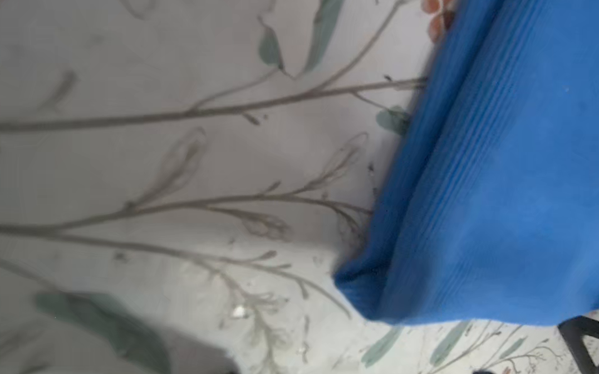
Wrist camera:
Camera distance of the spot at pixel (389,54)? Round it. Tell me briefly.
Roughly 0.08 meters.
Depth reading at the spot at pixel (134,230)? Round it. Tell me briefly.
0.07 meters from the camera.
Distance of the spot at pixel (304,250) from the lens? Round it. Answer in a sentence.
The camera is 0.09 meters from the spot at pixel (304,250).
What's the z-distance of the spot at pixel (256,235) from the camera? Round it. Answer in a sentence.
I'd say 0.09 meters.
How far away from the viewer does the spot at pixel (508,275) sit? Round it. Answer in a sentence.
It's 0.12 meters away.
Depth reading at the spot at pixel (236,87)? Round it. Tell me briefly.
Depth: 0.07 meters.
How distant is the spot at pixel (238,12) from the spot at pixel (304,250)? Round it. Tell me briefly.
~0.05 meters
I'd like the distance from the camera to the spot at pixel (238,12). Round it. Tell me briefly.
Maybe 0.07 meters.
